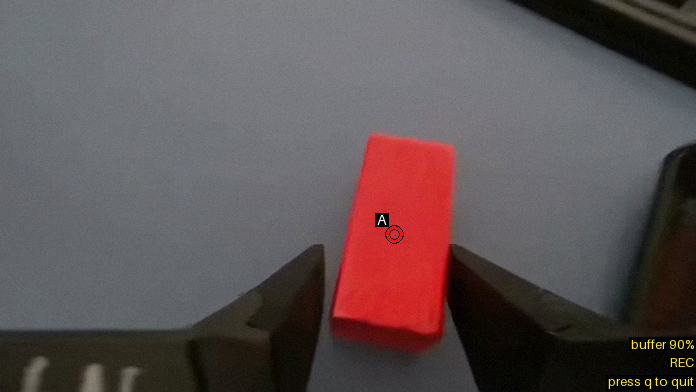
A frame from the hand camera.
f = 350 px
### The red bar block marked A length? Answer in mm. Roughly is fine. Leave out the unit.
63

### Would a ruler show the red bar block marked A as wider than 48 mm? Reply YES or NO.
NO.

